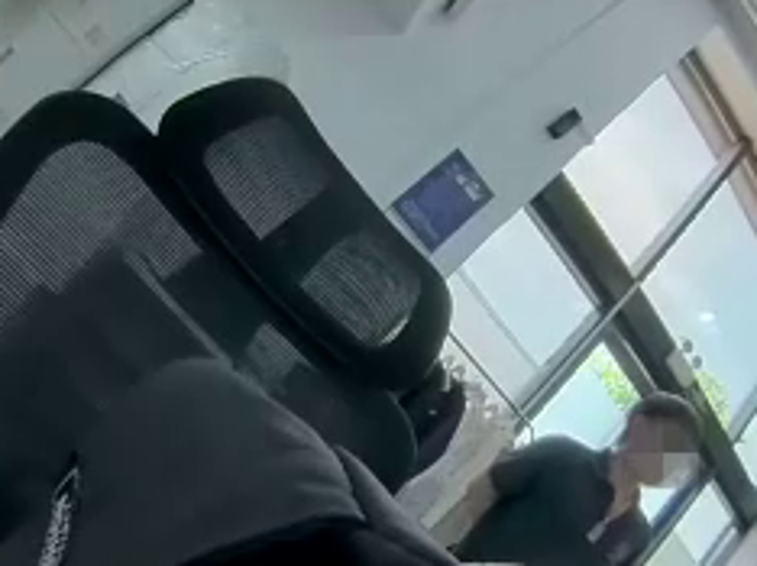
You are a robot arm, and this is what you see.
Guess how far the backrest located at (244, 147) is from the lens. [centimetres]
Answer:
44.7 cm
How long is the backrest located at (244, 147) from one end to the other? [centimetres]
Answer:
35.7 cm
